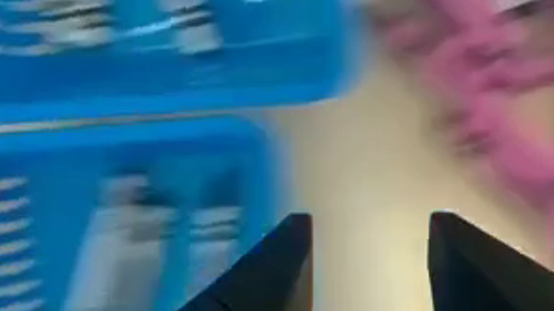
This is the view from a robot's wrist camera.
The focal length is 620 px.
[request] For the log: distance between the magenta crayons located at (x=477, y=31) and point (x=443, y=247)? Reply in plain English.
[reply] The distance separating the magenta crayons located at (x=477, y=31) and point (x=443, y=247) is roughly 4.0 in.
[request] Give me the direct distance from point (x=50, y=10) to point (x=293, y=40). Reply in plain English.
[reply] Point (x=50, y=10) and point (x=293, y=40) sit about 3.1 in from each other.
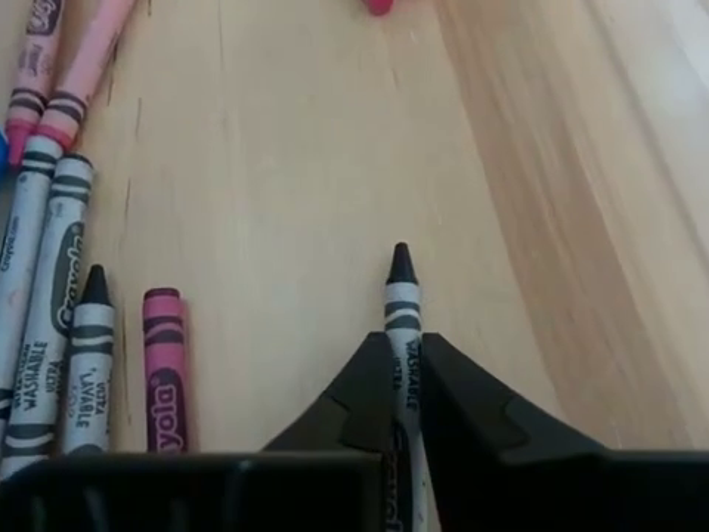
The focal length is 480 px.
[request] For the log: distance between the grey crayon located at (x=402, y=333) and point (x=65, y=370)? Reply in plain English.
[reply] The distance separating the grey crayon located at (x=402, y=333) and point (x=65, y=370) is roughly 3.1 in.
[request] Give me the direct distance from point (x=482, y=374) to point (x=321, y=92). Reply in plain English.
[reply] Point (x=482, y=374) and point (x=321, y=92) sit about 3.8 in from each other.
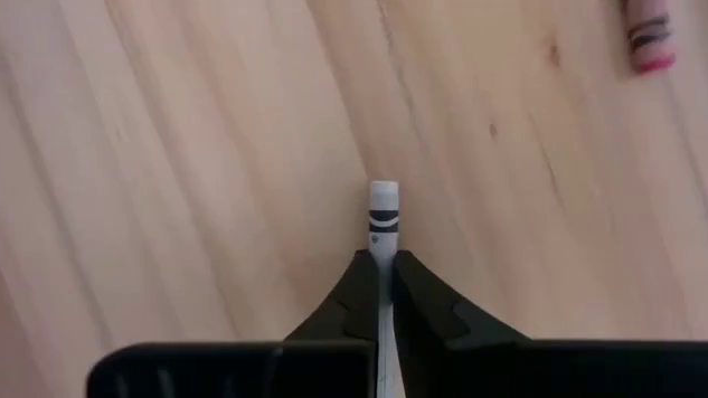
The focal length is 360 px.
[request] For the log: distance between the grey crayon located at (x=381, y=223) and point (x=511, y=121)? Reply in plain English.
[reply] The distance separating the grey crayon located at (x=381, y=223) and point (x=511, y=121) is roughly 2.1 in.
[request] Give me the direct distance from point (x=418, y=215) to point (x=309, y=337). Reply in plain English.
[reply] Point (x=418, y=215) and point (x=309, y=337) sit about 2.5 in from each other.
